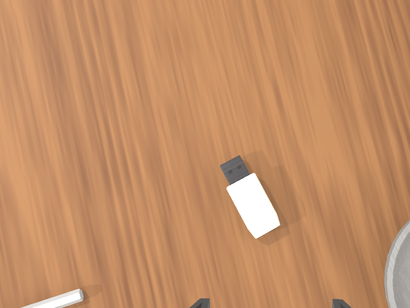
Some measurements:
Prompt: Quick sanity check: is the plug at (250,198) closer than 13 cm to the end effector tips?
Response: Yes

